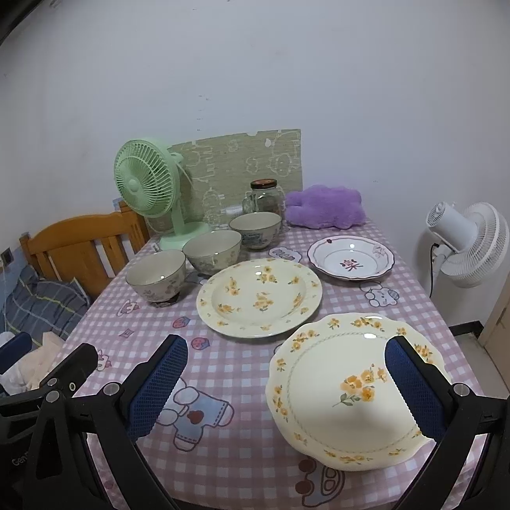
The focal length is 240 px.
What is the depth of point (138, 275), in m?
0.415
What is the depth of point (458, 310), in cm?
102.1
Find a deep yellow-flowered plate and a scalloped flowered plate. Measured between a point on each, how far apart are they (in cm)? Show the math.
Deep yellow-flowered plate: pixel (259, 296), depth ≈ 42.1 cm
Scalloped flowered plate: pixel (356, 388), depth ≈ 25.9 cm
Offset across the image ≈ 16.2 cm
Depth offset = 42.1 − 25.9 = 16.2 cm
Distance = √(offset across the image² + depth offset²) = √(16.2² + 16.2²) = 22.9 cm
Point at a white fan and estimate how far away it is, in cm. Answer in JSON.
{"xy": [468, 239], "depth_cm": 56.2}
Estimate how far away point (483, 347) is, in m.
1.000
